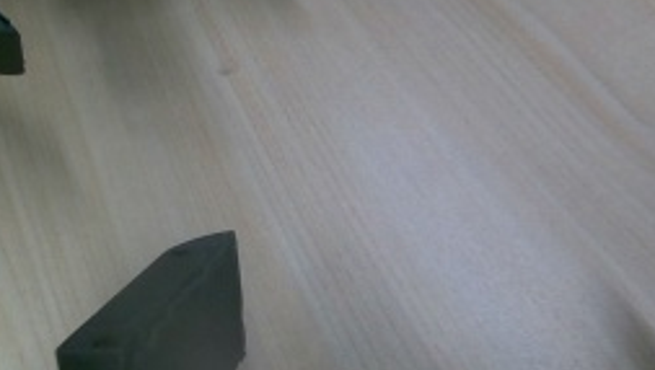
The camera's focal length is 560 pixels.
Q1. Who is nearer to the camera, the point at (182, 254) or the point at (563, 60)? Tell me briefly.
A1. The point at (182, 254), it seems.

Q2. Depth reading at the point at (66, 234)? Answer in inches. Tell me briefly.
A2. The camera is 5.8 inches from the point at (66, 234).

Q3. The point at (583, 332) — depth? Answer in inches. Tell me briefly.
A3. Maybe 4.2 inches.

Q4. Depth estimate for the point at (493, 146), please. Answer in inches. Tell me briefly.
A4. Its depth is about 5.3 inches.

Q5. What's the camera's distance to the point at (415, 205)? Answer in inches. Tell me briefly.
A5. Around 5.2 inches.

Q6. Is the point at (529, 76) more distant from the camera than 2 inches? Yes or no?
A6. Yes

